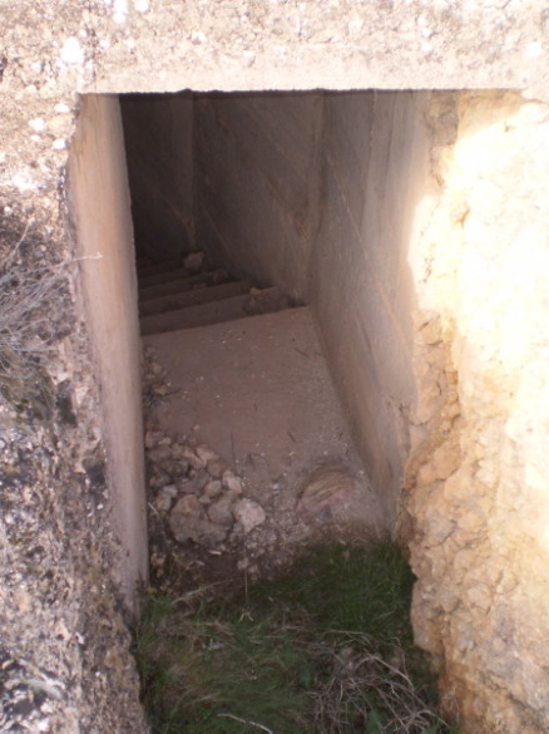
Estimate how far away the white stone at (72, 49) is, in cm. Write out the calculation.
Endpoints: (72, 36), (72, 65)
Real size ≈ 6.6 cm
Size in pixels = 65 - 36 = 29 px
Focal length ≈ 730 px
Depth = focal length * real size / size in pixels = 730 * 6.6 / 29 = 166.1 cm
